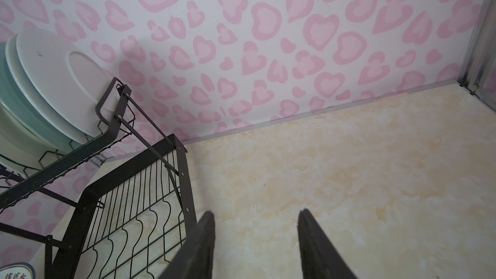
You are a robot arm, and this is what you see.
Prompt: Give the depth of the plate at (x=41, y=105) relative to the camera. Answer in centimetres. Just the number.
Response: 24.0

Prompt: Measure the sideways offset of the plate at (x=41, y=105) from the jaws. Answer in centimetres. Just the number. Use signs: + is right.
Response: -27.6

